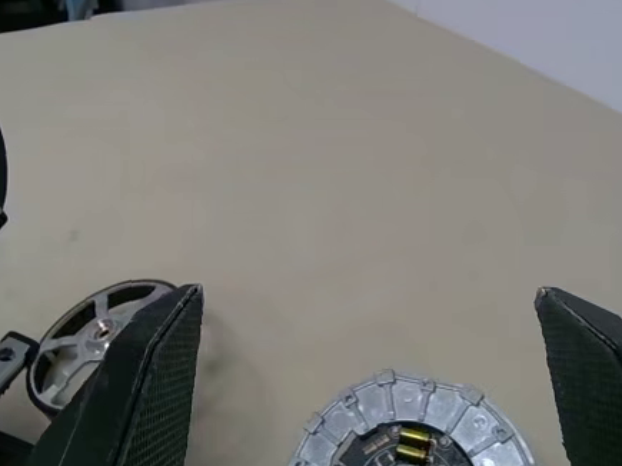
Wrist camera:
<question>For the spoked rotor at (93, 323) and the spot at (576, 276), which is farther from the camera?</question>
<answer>spot at (576, 276)</answer>
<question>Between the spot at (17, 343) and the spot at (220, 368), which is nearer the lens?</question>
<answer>spot at (17, 343)</answer>
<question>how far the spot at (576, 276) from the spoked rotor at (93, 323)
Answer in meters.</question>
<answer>0.272</answer>
